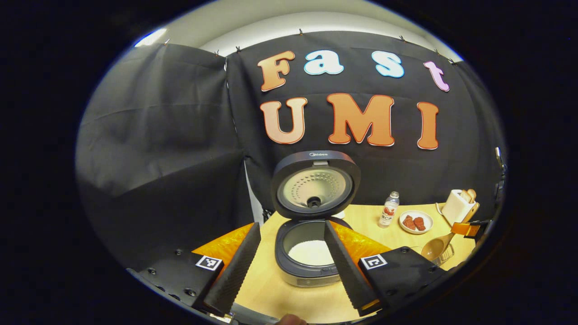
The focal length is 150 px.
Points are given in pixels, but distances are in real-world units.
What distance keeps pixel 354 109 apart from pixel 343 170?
1.708 feet

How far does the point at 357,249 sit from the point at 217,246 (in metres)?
0.11

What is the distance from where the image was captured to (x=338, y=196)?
38.8 centimetres

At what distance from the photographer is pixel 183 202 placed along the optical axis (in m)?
0.62

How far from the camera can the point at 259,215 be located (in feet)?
4.28

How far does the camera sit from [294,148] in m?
0.89

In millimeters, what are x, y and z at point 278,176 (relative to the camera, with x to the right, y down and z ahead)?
(-22, 29, 325)

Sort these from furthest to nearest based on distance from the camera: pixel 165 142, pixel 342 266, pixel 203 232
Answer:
pixel 203 232
pixel 165 142
pixel 342 266

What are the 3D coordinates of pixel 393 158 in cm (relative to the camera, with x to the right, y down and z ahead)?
(53.6, -4.3, 60.2)

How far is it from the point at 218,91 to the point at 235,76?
21.6 centimetres

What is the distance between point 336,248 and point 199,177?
2.797 ft

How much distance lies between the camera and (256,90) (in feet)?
2.92

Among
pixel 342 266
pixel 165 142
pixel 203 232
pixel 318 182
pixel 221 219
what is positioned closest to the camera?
pixel 342 266

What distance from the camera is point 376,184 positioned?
68.1cm

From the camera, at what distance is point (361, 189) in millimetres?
734

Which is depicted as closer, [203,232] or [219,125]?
[203,232]

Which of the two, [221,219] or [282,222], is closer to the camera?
[282,222]

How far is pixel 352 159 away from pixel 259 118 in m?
0.71

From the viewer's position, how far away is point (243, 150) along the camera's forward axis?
3.652 feet

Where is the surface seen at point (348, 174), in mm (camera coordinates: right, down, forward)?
(143, 25, 321)

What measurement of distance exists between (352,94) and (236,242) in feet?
2.65

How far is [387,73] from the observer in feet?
1.56

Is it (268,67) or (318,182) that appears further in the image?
(268,67)
